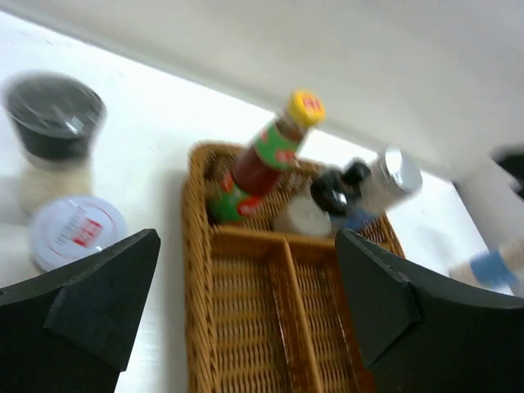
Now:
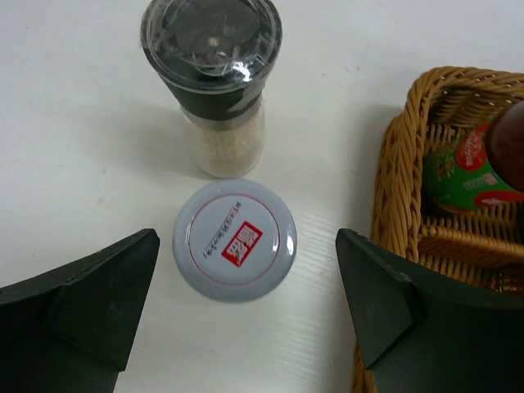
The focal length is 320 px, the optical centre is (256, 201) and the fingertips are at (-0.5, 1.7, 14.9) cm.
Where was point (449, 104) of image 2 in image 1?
[216, 165]
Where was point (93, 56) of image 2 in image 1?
out of view
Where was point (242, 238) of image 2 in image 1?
[87, 230]
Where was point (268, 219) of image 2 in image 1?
[105, 218]
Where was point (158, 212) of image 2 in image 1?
out of view
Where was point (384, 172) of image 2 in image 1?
[184, 208]
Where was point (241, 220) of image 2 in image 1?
[85, 218]
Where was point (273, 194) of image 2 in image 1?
[107, 204]
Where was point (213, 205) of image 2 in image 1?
[60, 212]
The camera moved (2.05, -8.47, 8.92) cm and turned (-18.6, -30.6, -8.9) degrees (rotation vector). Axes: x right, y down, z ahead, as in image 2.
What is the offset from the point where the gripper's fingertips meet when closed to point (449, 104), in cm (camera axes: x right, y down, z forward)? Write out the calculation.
Match in image 1: (216, 165)
Lens distortion: small
Corrected for the turn = (216, 165) rotated by (18.6, 30.6, 8.9) degrees = (419, 48)
Disparity in y = 48 − 104 = -56 px
Pixels from centre = 48 − 201 = -153 px
Depth = (focal length × move down − pixels from centre × move ahead) / disparity = (320 × (-8.47) − (-153) × 8.92) / (-56) = (-2710.4 − (-1364.76)) / (-56) = -1345.64 / (-56) = 24.0 cm
Right of the camera ≈ 14.7 cm
Down from the camera ≈ -7.4 cm
Offset = (right, down, depth) − fingertips = (14.7, -7.4, 24.0) − (-0.5, 1.7, 14.9) = (15.2, -9.1, 9.1) cm
Would closing now pinch that exact spot? no
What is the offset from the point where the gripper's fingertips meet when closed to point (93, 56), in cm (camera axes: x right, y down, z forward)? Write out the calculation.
Match in image 1: out of view, so can't triangulate
Depth ≈ 28.0 cm
Right of the camera ≈ -14.4 cm
Down from the camera ≈ -12.9 cm
Offset = (right, down, depth) − fingertips = (-14.4, -12.9, 28.0) − (-0.5, 1.7, 14.9) = (-13.9, -14.6, 13.1) cm
Would closing now pinch that exact spot? no
